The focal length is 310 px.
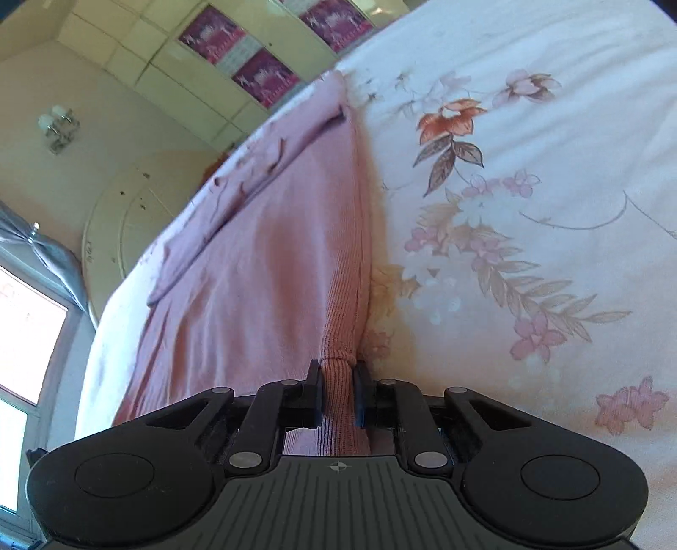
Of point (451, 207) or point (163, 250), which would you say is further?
point (163, 250)

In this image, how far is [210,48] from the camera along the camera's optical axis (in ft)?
5.78

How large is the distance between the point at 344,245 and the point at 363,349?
3.07 inches

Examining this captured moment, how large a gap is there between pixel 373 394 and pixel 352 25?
8.742 feet

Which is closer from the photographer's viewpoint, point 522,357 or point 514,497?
point 514,497

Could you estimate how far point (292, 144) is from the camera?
1.266 feet

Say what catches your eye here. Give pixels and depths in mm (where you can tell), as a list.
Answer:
- window (26, 339)
- sweater (275, 262): 268 mm
- bedsheet (529, 191): 136 mm

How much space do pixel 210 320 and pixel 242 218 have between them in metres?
0.15

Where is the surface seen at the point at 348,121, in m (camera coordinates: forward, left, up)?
(0.308, -0.010, 0.187)

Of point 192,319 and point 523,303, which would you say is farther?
point 192,319

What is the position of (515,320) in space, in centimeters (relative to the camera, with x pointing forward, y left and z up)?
(11.7, -7.3, -1.1)

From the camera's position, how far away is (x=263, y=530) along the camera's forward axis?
4.1 cm

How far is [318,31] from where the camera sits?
5.881ft

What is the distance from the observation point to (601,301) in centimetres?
9.3

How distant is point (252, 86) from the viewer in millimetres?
2091

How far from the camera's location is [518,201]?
13.9cm

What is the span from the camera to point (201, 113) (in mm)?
2172

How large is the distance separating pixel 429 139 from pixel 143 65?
282.9 centimetres
